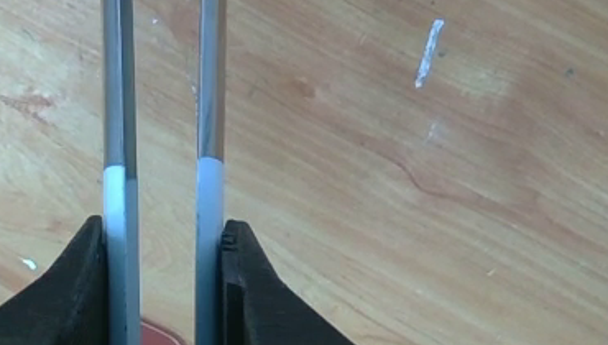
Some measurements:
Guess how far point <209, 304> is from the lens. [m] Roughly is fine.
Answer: 0.12
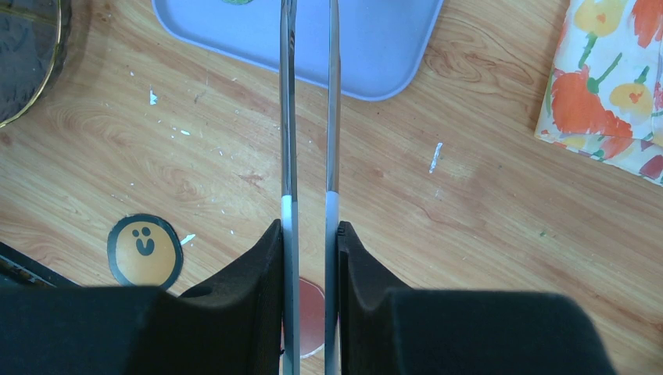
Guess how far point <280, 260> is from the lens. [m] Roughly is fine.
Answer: 0.11
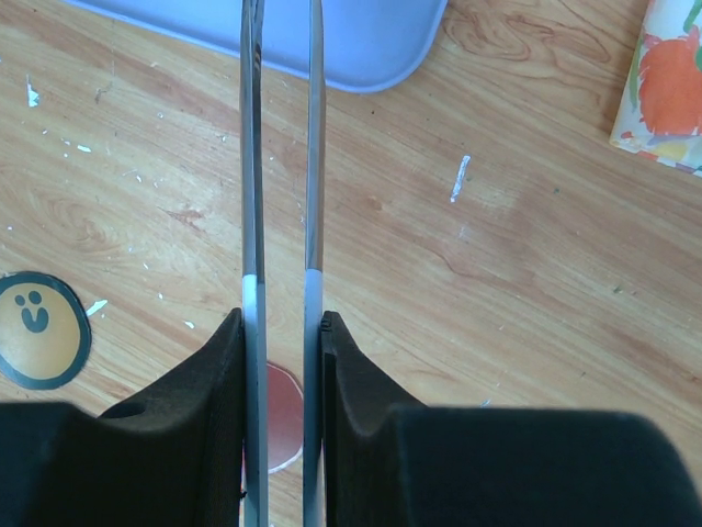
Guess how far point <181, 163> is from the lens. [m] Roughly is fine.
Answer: 0.27
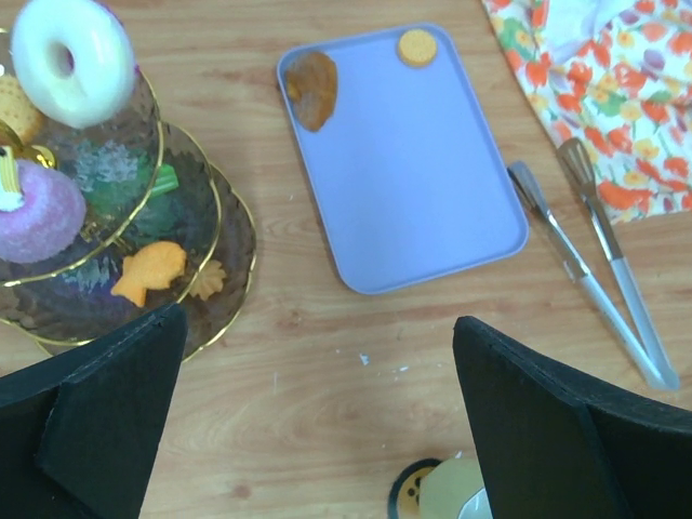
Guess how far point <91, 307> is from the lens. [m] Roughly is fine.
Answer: 0.34
